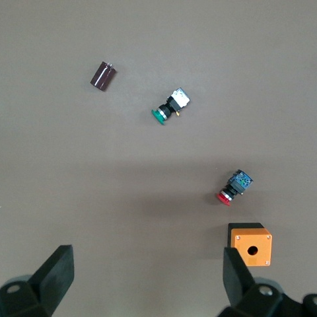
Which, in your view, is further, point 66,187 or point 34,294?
point 66,187

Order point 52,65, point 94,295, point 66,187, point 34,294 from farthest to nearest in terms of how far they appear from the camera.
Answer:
point 94,295
point 66,187
point 52,65
point 34,294

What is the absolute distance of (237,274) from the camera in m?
0.116

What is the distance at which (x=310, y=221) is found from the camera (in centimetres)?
57.1

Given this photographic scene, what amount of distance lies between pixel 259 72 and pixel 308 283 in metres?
0.508

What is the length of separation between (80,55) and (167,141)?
0.840ft

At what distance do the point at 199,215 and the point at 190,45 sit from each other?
36.7 centimetres

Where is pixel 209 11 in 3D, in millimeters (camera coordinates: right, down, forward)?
(104, -298, 511)

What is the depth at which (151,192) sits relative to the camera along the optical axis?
1.888 ft

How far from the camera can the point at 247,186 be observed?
0.538m

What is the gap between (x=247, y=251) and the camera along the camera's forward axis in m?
0.525

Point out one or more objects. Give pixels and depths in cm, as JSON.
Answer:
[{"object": "orange box", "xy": [250, 245], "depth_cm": 52.1}, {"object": "red button", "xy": [232, 188], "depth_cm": 54.6}]

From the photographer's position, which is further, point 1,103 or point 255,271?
point 255,271

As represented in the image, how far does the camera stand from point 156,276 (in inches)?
23.94

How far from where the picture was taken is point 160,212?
0.582m

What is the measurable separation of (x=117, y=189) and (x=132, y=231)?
104mm

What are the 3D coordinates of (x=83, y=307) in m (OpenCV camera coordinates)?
(-0.184, 0.367, 0.629)

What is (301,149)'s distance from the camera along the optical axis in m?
0.546
